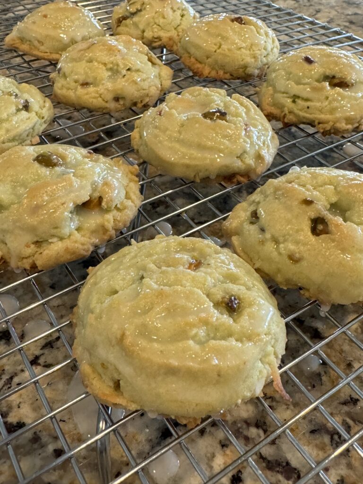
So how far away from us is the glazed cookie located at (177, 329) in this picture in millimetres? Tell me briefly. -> Roughly 203 millimetres from the viewpoint.
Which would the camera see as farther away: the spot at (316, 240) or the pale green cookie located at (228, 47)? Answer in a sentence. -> The more distant is the pale green cookie located at (228, 47).
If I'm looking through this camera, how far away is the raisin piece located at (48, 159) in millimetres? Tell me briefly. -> About 253 millimetres.
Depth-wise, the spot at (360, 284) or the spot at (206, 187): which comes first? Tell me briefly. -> Should be the spot at (360, 284).
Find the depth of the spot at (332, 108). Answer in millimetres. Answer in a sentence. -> The depth is 295 millimetres.
